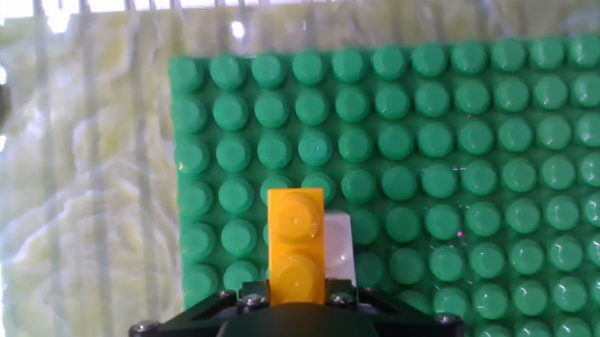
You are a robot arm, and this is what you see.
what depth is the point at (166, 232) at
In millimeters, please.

around 403 millimeters

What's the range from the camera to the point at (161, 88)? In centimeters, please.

around 40.7 centimeters

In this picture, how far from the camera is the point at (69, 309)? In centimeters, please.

around 39.8 centimeters

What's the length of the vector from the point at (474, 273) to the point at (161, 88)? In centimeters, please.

around 30.5 centimeters

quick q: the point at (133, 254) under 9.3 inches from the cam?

no

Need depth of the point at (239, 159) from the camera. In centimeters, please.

around 34.6 centimeters

